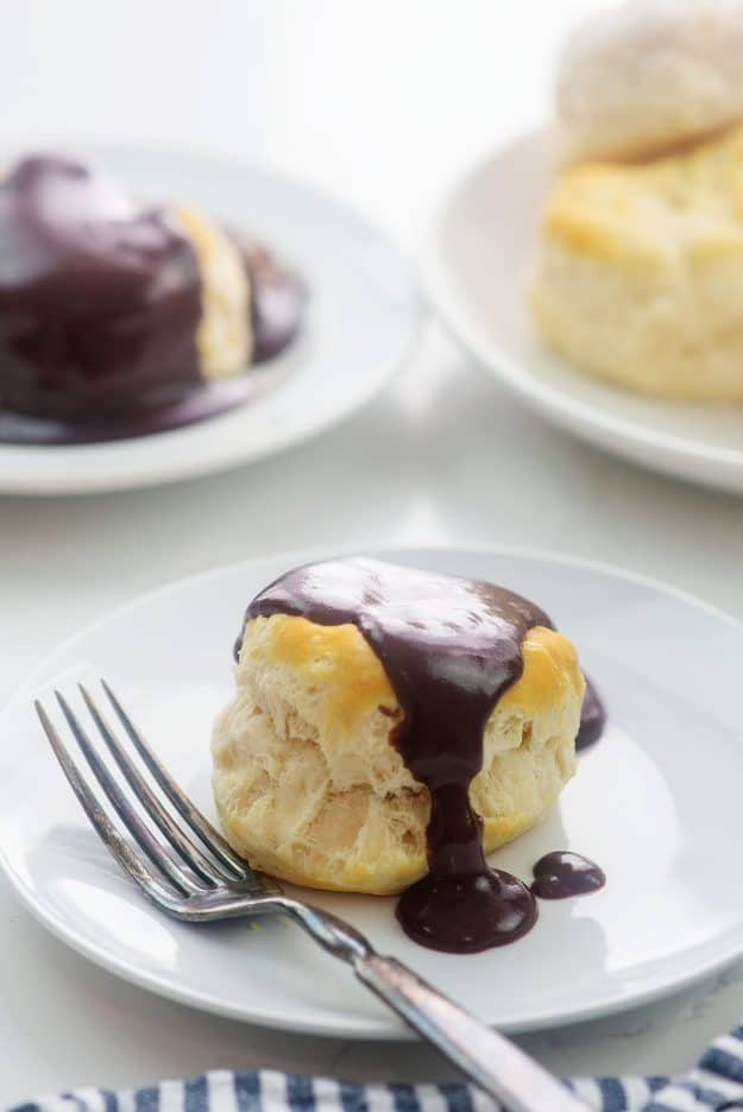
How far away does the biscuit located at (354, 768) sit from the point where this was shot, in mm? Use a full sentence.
The estimated depth of the biscuit located at (354, 768) from the camera is 428 mm.
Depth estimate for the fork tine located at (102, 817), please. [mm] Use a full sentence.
Looking through the camera, the fork tine located at (102, 817) is about 438 mm away.
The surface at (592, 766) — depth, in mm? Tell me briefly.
The camera depth at the surface at (592, 766) is 464 mm.
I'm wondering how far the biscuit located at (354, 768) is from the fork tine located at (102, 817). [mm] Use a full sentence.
The distance from the fork tine located at (102, 817) to the biscuit located at (354, 768) is 47 mm.
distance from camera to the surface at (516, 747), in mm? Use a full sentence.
The distance from the camera to the surface at (516, 747) is 436 mm.
